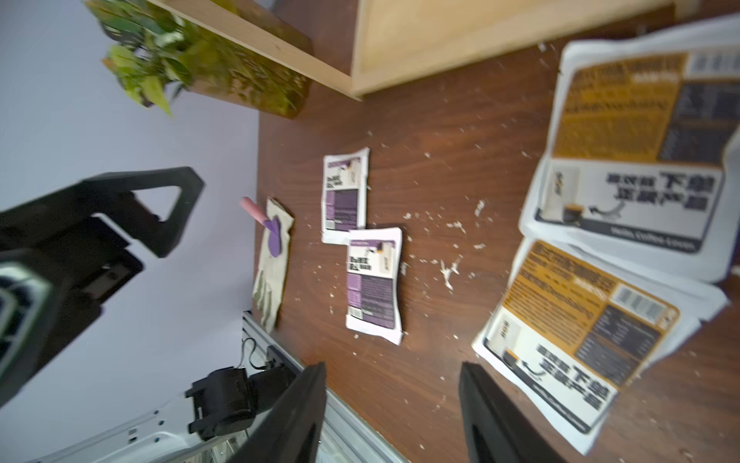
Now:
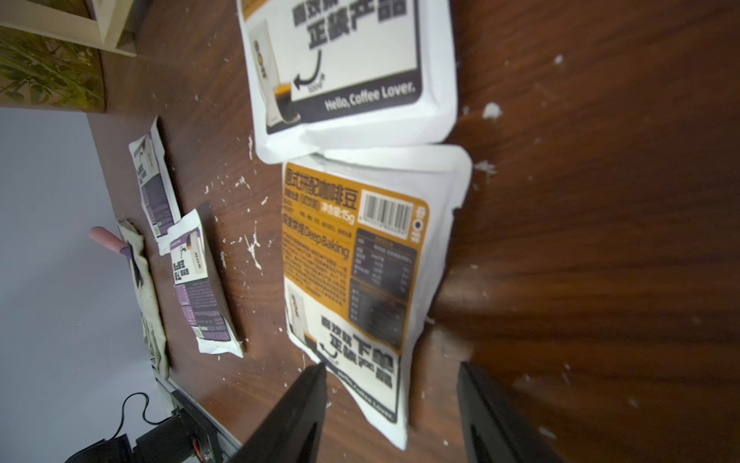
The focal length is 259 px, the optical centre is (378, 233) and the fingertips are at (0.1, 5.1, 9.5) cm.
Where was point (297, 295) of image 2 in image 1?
[514, 324]
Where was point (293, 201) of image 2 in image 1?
[538, 265]
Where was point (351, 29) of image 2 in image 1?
[658, 203]
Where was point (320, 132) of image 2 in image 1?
[591, 238]
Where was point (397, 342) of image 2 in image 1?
[619, 382]
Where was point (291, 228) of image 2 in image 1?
[529, 281]
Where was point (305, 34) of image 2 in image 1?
[614, 189]
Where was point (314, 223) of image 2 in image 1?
[560, 286]
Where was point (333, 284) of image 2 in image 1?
[566, 330]
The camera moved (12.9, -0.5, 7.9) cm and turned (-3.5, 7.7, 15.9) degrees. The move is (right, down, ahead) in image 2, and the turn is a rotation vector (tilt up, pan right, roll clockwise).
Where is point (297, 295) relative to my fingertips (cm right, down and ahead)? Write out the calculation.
Same point in image 1: (514, 324)
Lens distortion: small
Without the rotation = (514, 324) rotated by (3.5, -7.7, -15.9) degrees = (487, 269)
Shift in x = 487 - 297 = 190 px
Pixels from centre = 487 - 378 = 109 px
Depth = (focal length * move right - pixels from centre * move ahead) / shift = (259 * 12.9 - 109 * 7.9) / 190 = (3341.1 - 861.1) / 190 = 2480 / 190 = 13.1 cm
Right of the camera ~ -4.1 cm
Down from the camera ~ 2.9 cm
Offset = (right, down, depth) - fingertips = (-4.1, 2.9, 13.1) - (0.1, 5.1, 9.5) = (-4.2, -2.2, 3.6) cm
Between the fingers? no
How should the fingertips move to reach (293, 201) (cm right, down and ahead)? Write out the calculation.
Same point in image 1: (538, 265)
Lens distortion: small
Without the rotation = (538, 265) rotated by (3.5, -7.7, -15.9) degrees = (494, 210)
Shift in x = 494 - 293 = 201 px
Pixels from centre = 494 - 378 = 116 px
Depth = (focal length * move right - pixels from centre * move ahead) / shift = (259 * 12.9 - 116 * 7.9) / 201 = (3341.1 - 916.4) / 201 = 2424.7 / 201 = 12.1 cm
Right of the camera = (x - centre x) * depth / focal length = (293 - 378) * 12.1 / 259 = -4.0 cm
Down from the camera = (y - centre y) * depth / focal length = (201 - 233) * 12.1 / 259 = -1.5 cm
Offset = (right, down, depth) - fingertips = (-4.0, -1.5, 12.1) - (0.1, 5.1, 9.5) = (-4.1, -6.6, 2.6) cm
Between the fingers? no
